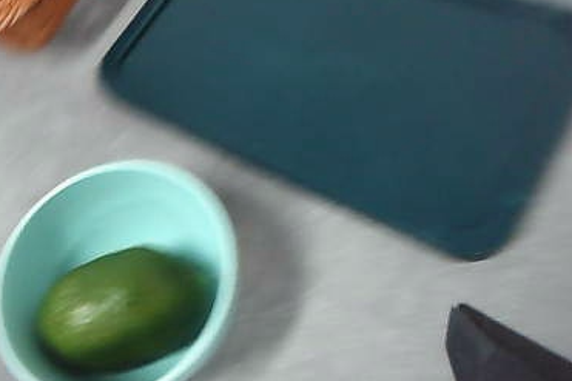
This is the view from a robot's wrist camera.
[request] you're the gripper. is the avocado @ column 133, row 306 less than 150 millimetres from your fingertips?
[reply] no
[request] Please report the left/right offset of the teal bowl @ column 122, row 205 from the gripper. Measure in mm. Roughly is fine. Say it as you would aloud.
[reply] thirty-seven millimetres left
